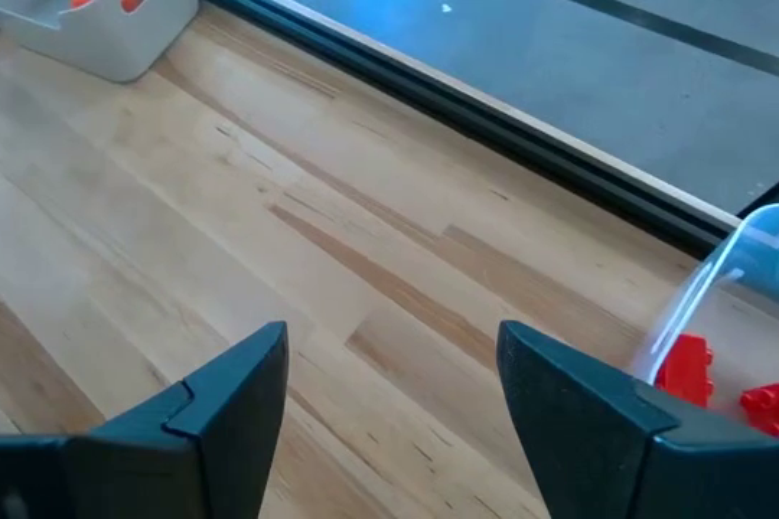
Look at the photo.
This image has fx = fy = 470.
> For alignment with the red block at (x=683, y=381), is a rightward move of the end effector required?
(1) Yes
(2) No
1
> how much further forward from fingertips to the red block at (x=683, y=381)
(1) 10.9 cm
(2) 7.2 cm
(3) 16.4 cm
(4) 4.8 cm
1
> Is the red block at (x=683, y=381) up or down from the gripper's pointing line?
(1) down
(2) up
1
